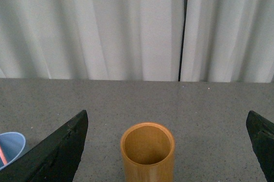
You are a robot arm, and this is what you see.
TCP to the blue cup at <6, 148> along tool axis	14.7 centimeters
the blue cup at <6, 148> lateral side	left
